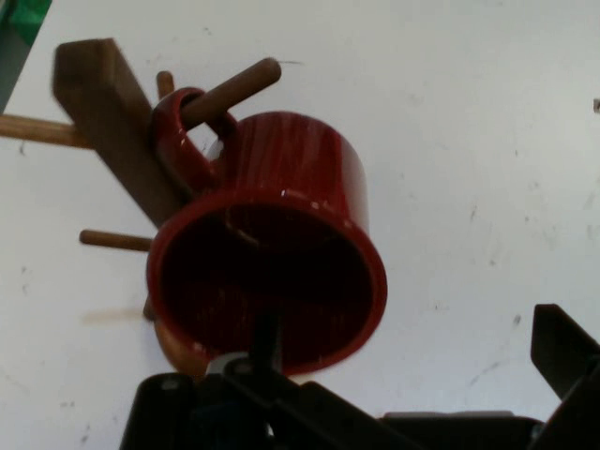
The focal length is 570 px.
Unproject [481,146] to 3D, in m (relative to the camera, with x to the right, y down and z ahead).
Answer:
(0.168, -0.072, 0.530)

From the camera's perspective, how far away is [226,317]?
0.936 feet

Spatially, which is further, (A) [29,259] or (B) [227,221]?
(A) [29,259]

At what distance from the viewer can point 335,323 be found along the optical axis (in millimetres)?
272

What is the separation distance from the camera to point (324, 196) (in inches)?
8.74

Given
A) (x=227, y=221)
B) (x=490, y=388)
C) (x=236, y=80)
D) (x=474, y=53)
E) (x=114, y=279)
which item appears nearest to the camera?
(x=236, y=80)

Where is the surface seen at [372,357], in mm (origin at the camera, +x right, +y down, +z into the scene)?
(58, 108, 460)

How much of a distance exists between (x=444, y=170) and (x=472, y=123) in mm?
58

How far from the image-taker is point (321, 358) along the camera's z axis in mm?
261

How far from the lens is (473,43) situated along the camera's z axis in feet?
1.902

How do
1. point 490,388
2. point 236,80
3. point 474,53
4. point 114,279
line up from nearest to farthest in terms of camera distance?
point 236,80 < point 490,388 < point 114,279 < point 474,53

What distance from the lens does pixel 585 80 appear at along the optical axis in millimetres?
548

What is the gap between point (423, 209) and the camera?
0.510 meters

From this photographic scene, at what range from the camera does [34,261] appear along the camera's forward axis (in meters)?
0.527

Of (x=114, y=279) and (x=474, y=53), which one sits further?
(x=474, y=53)

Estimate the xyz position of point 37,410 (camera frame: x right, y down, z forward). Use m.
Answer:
(-0.216, 0.153, 0.469)

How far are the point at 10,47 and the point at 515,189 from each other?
78.8 centimetres

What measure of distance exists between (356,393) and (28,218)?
348mm

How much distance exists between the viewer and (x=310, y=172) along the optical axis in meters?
0.233

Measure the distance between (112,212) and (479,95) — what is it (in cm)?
37.0

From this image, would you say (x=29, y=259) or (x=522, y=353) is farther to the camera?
(x=29, y=259)

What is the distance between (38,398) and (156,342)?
0.340 ft

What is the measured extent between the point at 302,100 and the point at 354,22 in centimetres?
11.2
